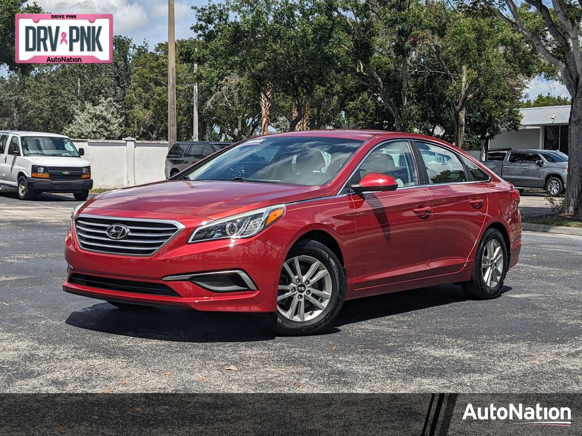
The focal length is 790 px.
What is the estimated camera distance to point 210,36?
3878 centimetres

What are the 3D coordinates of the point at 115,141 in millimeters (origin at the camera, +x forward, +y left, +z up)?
(32250, 7132, 3118)

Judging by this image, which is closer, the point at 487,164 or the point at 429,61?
the point at 487,164

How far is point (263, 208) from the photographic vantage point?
5.89 m

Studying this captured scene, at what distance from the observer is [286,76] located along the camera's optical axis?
3844 cm

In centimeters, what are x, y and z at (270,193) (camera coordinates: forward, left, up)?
(616, 16, 19)

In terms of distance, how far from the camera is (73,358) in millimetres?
5371

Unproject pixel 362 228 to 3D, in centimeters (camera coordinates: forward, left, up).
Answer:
(653, -59, -9)

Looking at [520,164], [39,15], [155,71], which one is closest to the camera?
[520,164]

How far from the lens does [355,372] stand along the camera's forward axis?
5.15 m

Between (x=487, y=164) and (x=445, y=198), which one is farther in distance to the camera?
(x=487, y=164)

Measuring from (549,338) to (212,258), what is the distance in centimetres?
277

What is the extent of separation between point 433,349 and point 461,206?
218cm

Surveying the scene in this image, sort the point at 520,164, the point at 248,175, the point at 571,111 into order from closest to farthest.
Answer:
the point at 248,175
the point at 571,111
the point at 520,164

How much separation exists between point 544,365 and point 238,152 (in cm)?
354

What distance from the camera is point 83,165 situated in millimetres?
23484

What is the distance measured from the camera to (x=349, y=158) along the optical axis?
6832mm

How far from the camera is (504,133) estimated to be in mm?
52031

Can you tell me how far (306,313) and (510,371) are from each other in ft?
5.50

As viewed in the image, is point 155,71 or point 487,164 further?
point 155,71

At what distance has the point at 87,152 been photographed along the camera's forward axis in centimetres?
3125

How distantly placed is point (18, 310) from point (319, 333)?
2.69m

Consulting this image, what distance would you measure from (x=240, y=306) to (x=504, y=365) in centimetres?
190
